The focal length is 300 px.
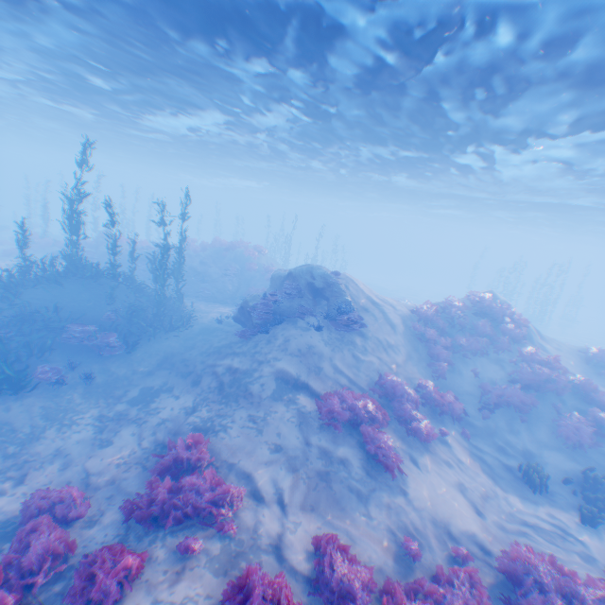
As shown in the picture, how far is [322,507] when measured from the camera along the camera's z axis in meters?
7.66

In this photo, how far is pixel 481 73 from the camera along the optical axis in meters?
10.6

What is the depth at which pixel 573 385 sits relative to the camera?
45.1 ft

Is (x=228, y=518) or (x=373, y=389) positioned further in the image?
(x=373, y=389)

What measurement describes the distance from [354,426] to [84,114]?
105 feet

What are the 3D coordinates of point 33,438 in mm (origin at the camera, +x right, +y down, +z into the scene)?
(-8682, 4379, 9766)

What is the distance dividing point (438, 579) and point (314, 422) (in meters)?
4.65

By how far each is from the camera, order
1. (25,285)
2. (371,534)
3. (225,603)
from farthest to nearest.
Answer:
(25,285) → (371,534) → (225,603)

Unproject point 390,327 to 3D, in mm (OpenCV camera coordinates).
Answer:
(4376, 1240, 14977)

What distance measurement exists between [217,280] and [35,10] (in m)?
16.0

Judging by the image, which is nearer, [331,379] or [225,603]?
[225,603]

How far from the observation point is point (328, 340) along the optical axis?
516 inches

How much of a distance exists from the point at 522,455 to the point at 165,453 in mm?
13013

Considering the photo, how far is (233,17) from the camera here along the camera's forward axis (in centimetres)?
989

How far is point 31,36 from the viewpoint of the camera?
13461mm

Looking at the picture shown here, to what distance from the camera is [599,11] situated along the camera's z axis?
24.2ft

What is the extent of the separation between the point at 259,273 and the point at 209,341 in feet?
38.3

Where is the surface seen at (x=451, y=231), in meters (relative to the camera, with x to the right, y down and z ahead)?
(37.99, -18.21, 77.19)

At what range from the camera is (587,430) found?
11805mm

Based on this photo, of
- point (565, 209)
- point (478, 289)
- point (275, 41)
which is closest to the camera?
point (275, 41)

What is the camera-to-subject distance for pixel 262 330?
44.2 ft

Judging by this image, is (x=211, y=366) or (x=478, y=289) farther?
(x=478, y=289)

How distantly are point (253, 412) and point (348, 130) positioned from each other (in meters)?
17.0
